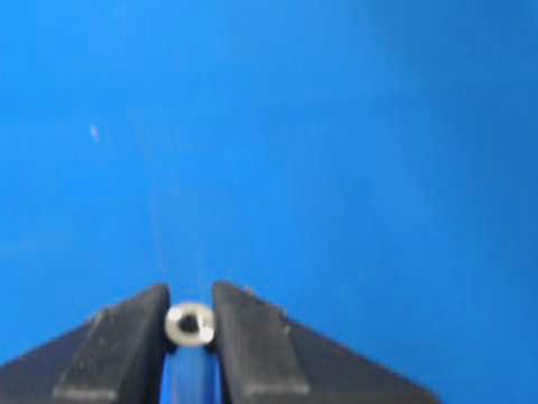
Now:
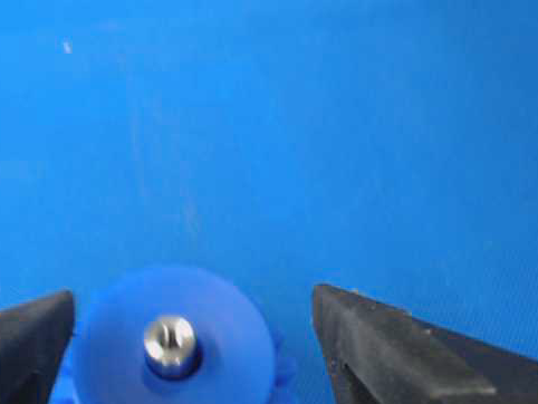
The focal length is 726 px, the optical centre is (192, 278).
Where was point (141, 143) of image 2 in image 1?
[158, 214]
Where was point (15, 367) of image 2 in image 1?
on the gripper
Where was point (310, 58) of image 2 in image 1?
[315, 135]
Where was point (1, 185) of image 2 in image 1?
[29, 253]
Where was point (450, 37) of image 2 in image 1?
[445, 115]
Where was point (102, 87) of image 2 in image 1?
[122, 161]
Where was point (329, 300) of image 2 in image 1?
moved
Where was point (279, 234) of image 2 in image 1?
[286, 302]
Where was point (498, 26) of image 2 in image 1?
[490, 105]
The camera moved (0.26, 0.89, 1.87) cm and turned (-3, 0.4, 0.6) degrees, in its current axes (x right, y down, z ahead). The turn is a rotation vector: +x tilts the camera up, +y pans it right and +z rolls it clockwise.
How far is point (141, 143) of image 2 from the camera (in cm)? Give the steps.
Match in image 1: (158, 214)
Lens distortion: small
With the camera's turn undone = (158, 214) rotated by (3, -0.4, -0.6) degrees = (152, 176)
Shift in y = 176 - 143 = 33 px
Pixels from centre = 176 - 278 = -102 px
Depth = (focal length * move down - pixels from centre * move ahead) / shift = (726 * 0.89 - (-102) * 1.87) / 33 = (646.14 - (-190.74)) / 33 = 836.88 / 33 = 25.4 cm
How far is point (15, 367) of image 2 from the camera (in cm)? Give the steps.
Match in image 1: it moves with the camera, so can't triangulate
Depth by eye: about 11.9 cm
